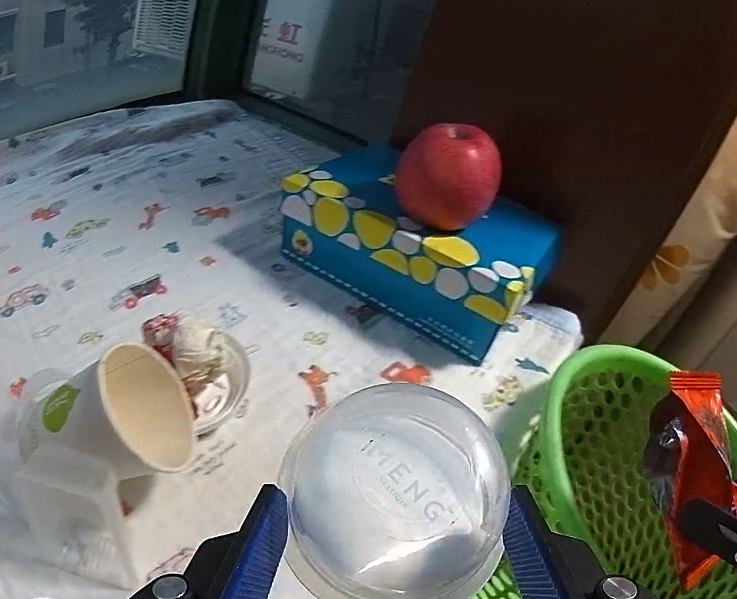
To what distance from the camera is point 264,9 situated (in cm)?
73.6

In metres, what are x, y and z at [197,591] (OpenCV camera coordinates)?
(-0.033, 0.052, 0.071)

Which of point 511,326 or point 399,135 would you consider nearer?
point 511,326

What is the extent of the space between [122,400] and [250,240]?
11.10 inches

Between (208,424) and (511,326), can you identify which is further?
(511,326)

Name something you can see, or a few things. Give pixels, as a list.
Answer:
- clear plastic dome lid (393, 494)

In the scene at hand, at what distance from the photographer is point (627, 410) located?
393 mm

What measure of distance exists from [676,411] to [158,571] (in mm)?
279

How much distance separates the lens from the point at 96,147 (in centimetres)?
57.2

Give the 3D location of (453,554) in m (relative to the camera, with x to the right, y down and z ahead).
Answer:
(0.022, 0.067, 0.111)

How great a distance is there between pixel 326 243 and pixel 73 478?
0.291m

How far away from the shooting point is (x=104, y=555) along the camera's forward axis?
0.670ft

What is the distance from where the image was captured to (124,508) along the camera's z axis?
9.10 inches

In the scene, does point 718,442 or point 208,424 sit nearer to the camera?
point 718,442

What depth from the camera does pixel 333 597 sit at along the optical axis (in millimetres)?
110

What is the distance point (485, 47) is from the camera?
0.415 meters

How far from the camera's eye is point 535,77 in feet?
1.313

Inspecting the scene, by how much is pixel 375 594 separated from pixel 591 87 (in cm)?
43.4
